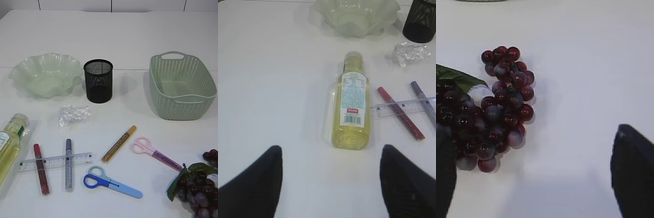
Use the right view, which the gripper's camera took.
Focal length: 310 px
> How far ahead of the fingertips is the grape @ (466, 112), measured along the gripper's pointing direction?
6.6 inches
> Is the grape @ (466, 112) positioned to the left or right of the gripper in this frame?
left
